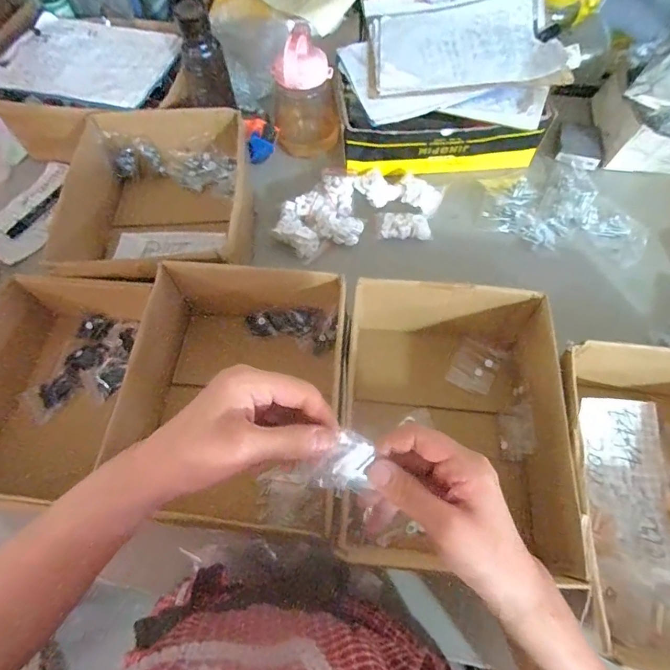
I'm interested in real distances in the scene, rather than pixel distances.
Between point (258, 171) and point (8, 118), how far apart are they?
16.66 inches

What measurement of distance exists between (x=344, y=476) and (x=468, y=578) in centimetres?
9.9

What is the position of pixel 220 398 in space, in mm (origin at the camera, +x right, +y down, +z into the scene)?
(-75, 41, 270)

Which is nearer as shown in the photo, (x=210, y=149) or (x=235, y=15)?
(x=210, y=149)

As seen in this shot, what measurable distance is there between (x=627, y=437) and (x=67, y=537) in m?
0.604

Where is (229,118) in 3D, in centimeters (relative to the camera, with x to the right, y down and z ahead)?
(-17.3, -35.4, 67.3)

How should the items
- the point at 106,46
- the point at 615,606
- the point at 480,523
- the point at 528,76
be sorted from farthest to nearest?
the point at 106,46
the point at 528,76
the point at 615,606
the point at 480,523

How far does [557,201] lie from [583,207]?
0.043m

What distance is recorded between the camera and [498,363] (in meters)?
0.571

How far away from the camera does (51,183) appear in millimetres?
754

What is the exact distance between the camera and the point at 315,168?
0.799 meters

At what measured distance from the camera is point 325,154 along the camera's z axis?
0.797 meters

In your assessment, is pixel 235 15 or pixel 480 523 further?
pixel 235 15

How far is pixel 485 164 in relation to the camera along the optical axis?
75.0cm

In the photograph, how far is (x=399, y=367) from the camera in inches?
23.12

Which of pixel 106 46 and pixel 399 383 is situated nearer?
pixel 399 383

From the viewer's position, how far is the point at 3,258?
2.212ft

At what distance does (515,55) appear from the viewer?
678mm

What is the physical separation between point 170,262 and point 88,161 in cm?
26.0

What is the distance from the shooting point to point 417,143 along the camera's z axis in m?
0.691

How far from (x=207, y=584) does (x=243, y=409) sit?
0.895 feet

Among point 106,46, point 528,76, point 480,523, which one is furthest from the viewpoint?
point 106,46

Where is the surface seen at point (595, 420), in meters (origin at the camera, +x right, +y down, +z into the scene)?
(0.333, 0.109, 0.526)
